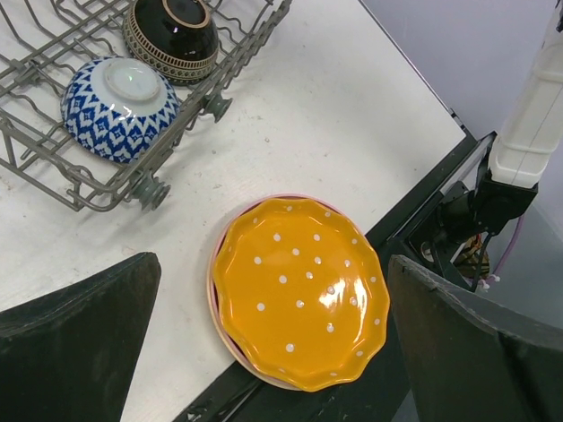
Question: Looking at this photo, what's the depth of the spot at pixel (405, 29)?
Answer: 788 millimetres

Question: Need depth of the spot at pixel (437, 322) from the camera.
Answer: 98 millimetres

Question: How far is the spot at pixel (363, 185) from where the picture was taken?
Answer: 548 millimetres

